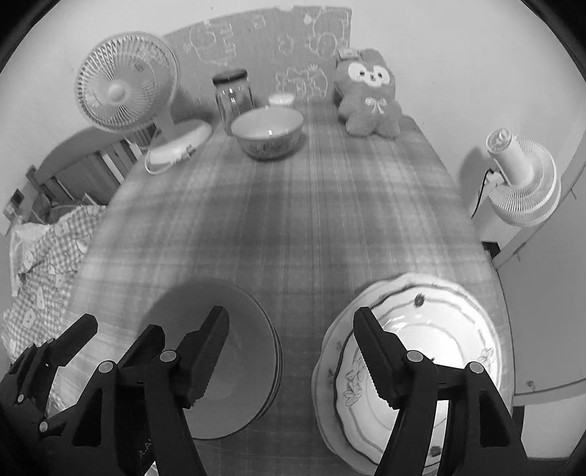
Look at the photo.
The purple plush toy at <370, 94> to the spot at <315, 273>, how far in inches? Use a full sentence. Measured in 3D, the distance from the purple plush toy at <370, 94> to the spot at <315, 273> is 14 in.
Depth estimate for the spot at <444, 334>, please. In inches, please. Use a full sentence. The camera sees the spot at <444, 334> at a depth of 7 in.
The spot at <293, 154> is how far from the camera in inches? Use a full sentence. In this image, the depth of the spot at <293, 154> is roughly 16 in.
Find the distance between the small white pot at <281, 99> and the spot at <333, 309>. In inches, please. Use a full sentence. The direct distance between the small white pot at <281, 99> and the spot at <333, 309> works out to 16 in.
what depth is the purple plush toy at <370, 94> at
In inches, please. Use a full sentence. Along the camera's viewing axis, the purple plush toy at <370, 94> is 15 in out.
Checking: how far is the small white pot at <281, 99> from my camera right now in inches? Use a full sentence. The z-distance from the camera to the small white pot at <281, 99> is 16 in.
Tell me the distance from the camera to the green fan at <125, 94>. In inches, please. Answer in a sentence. The camera's distance to the green fan at <125, 94> comes out to 10 in.
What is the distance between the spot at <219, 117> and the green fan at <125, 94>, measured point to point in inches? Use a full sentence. distance from the spot at <219, 117> to the green fan at <125, 94> is roughly 12 in
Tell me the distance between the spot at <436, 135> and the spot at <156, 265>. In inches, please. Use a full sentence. The spot at <436, 135> and the spot at <156, 265> are 30 in apart.
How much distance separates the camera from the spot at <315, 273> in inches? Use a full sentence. The photo places the spot at <315, 273> at a depth of 10 in.
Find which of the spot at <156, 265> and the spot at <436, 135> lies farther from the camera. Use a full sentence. Comparing the spot at <436, 135> and the spot at <156, 265>, the more distant object is the spot at <436, 135>.
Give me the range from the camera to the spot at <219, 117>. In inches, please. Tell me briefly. The spot at <219, 117> is at a depth of 20 in.
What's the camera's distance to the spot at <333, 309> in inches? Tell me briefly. The spot at <333, 309> sits 9 in from the camera.
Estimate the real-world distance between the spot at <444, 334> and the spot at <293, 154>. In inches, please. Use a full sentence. Measured point to point, the spot at <444, 334> and the spot at <293, 154> are 14 in apart.
